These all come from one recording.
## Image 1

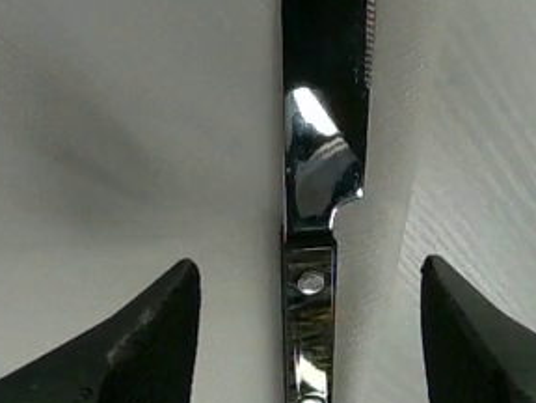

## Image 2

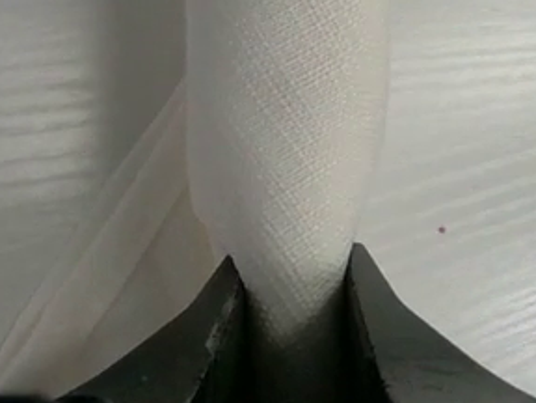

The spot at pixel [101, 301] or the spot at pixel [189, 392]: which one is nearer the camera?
spot at pixel [189, 392]
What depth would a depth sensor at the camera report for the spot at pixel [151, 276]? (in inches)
6.5
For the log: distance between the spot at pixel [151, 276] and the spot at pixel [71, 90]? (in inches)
1.8
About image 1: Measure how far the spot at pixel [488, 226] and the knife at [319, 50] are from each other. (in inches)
2.8
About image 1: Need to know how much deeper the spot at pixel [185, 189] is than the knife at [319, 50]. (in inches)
0.8
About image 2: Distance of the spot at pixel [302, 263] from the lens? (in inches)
4.8
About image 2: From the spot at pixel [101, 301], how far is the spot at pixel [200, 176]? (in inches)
1.8
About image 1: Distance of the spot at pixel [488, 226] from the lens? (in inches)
7.0
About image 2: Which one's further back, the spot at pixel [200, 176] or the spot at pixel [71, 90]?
spot at pixel [71, 90]
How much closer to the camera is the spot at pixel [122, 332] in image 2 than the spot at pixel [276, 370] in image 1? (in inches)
1.6
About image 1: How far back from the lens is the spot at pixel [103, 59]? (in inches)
5.2
